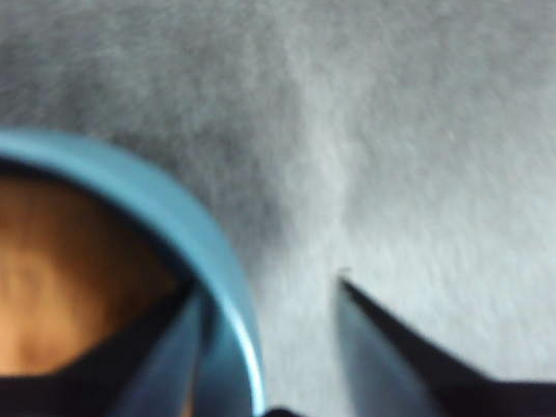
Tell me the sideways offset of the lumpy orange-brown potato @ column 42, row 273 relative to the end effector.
Left by 5.3 centimetres
